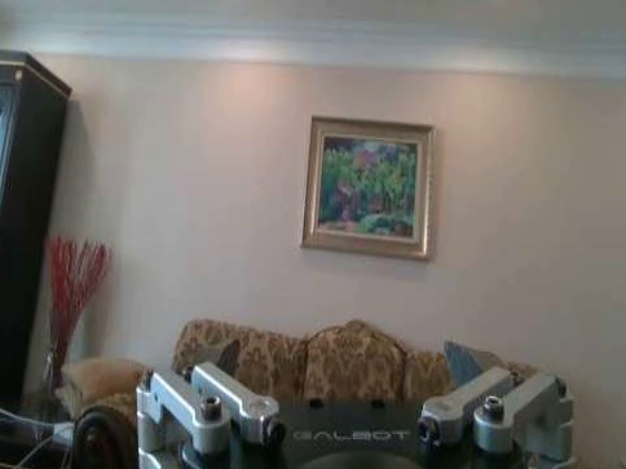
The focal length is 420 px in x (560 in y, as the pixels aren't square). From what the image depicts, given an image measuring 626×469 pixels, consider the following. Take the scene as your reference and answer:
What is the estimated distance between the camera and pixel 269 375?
2287 millimetres

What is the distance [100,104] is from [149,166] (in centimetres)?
54.9

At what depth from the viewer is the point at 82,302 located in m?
2.670

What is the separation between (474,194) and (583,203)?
0.645 meters

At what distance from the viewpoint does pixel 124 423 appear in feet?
5.809

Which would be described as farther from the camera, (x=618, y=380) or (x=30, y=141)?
(x=30, y=141)

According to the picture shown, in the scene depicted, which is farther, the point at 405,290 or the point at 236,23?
the point at 236,23

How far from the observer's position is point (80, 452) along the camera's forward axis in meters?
1.761

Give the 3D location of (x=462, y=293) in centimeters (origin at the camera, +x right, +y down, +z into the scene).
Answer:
(89.5, 26.5, 253.0)

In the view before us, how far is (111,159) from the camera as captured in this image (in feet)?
9.609

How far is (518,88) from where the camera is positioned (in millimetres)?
2659

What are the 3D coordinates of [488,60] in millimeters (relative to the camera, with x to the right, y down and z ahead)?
(1139, -854, 2695)

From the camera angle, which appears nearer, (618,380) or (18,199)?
(618,380)

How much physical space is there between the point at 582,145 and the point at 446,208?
88.8cm

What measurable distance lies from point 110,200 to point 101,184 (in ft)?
0.395

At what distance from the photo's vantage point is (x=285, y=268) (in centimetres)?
268.1

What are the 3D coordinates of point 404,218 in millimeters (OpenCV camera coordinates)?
(566, -76, 2622)

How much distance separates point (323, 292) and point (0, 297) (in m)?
1.975

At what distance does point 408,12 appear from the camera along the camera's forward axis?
2.600m

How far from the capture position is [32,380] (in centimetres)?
278.4

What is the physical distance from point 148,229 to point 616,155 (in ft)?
9.826
